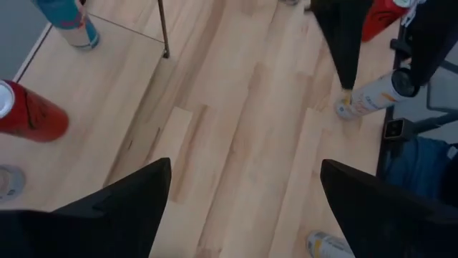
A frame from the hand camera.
> In image terms, is the red can at (33,120) left of the end effector?
yep
> Which way is the white can at (326,246) from the fingertips, left or right, and how far in inches? Round it.
That's 6 inches to the right.
> how much further does the gripper need to advance to be level with the red can at (33,120)
Measure in inches. Round it.
I'd say 8 inches.
> how far do the fingers have to go forward to get to the white can at (326,246)
Measure in inches. Round it.
Roughly 8 inches.
